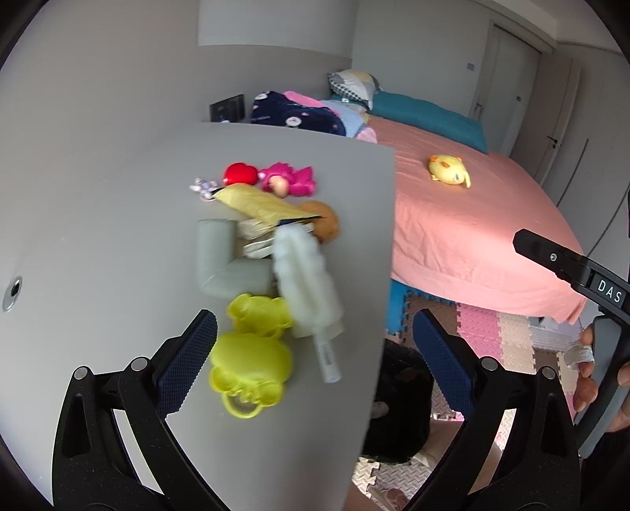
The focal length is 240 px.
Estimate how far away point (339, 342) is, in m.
0.171
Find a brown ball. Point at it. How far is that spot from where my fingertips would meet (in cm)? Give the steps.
Where the fingertips would meet: pixel (315, 314), depth ≈ 13.1 cm
Brown ball: pixel (325, 224), depth ≈ 22.6 cm
Forward = object depth - fingertip depth = 22.6 - 13.1 = 9.5 cm
Right of the fingertips ≈ 0.8 cm
Down from the fingertips ≈ -5.9 cm
Straight-line distance = √(forward² + right² + down²) = √(9.5² + 0.8² + (-5.9)²) = 11.2 cm
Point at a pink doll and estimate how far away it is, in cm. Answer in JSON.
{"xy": [291, 180], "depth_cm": 26.8}
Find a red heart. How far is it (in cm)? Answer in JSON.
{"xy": [239, 173], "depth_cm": 28.9}
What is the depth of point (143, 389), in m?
0.050
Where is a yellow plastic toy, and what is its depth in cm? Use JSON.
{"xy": [252, 362], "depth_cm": 12.9}
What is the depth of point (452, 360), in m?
0.069
